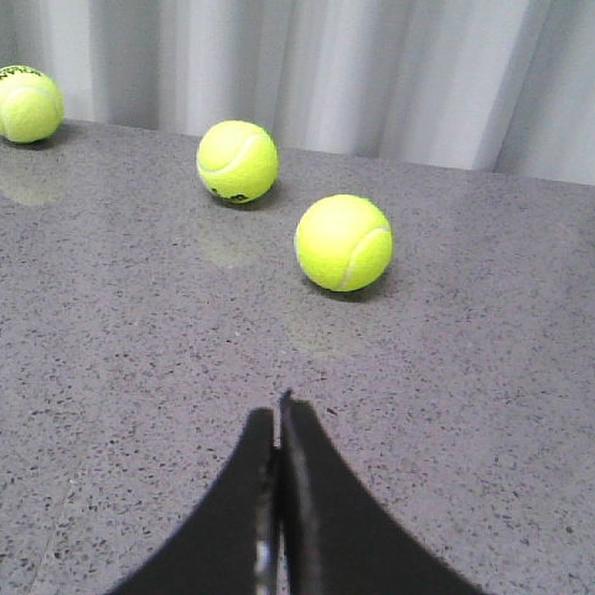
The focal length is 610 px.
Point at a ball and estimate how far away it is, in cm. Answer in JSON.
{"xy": [21, 102], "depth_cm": 52.2}
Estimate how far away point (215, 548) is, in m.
0.07
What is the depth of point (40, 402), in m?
0.32
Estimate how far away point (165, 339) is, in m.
0.37
